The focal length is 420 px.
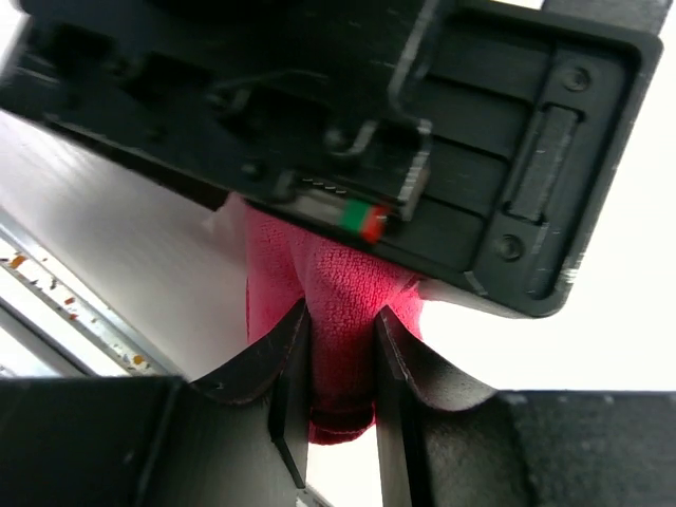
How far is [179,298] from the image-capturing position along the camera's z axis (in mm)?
169

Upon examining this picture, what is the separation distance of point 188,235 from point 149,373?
0.188 ft

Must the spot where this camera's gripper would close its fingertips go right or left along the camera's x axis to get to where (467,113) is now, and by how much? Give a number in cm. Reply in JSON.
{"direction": "right", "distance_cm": 2.3}

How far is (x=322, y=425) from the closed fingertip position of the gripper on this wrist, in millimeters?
43

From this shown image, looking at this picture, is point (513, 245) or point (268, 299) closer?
point (513, 245)

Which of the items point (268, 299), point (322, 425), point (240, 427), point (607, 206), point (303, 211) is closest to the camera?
point (240, 427)

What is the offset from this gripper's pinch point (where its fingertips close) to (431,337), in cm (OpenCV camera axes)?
(4.6, 2.3, 7.1)

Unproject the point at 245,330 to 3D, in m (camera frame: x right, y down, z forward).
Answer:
(-0.043, 0.030, 0.179)

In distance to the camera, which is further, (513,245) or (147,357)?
(147,357)

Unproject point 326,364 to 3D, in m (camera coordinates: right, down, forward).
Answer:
(-0.006, 0.030, 0.118)

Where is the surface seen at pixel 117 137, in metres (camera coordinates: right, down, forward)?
(-0.041, -0.022, 0.073)

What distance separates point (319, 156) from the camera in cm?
6.5

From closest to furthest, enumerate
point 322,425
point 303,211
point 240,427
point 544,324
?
1. point 240,427
2. point 303,211
3. point 322,425
4. point 544,324

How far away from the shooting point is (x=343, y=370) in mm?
118

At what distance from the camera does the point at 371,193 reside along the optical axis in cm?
6.4

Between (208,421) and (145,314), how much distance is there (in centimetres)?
13.5

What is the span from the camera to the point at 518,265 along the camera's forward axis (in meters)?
0.067

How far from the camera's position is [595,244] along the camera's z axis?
11.51 inches

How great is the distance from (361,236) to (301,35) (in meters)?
0.032

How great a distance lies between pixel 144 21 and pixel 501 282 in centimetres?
7.3

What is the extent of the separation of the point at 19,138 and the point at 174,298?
0.268 ft

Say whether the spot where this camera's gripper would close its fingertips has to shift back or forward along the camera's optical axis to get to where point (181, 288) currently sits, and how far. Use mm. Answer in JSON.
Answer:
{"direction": "forward", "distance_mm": 21}

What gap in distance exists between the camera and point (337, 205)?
0.068 m

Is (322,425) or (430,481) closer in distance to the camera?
(430,481)

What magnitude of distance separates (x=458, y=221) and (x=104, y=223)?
146mm

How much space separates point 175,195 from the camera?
0.175 metres

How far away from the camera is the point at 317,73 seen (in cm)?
6.2
